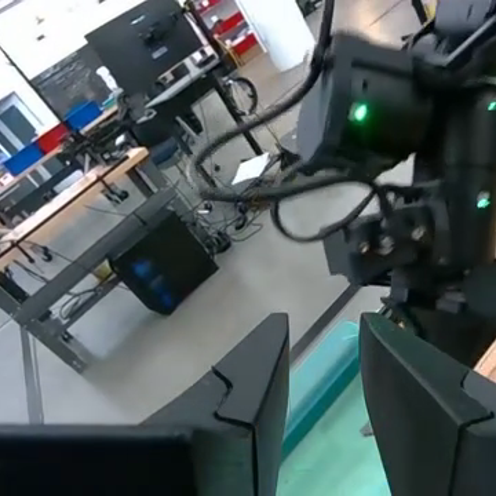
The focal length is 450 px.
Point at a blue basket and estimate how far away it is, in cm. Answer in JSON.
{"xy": [22, 160], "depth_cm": 449.1}
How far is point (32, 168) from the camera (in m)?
4.491
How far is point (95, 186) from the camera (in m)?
2.717
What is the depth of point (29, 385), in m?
3.052
